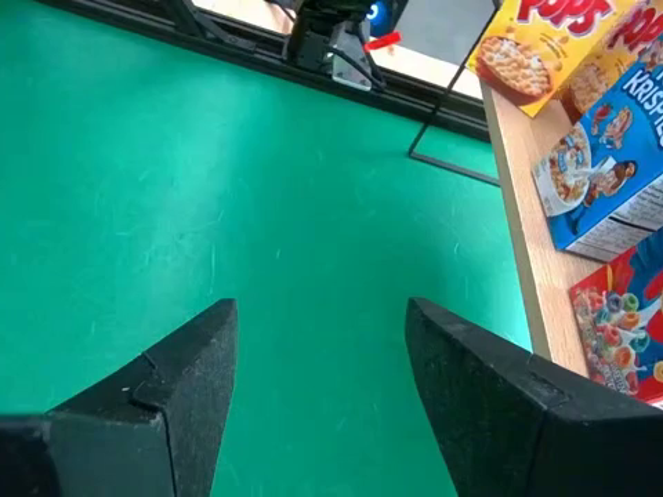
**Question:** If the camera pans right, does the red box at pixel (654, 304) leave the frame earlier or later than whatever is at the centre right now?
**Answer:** later

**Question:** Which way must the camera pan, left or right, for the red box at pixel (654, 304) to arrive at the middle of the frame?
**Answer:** right

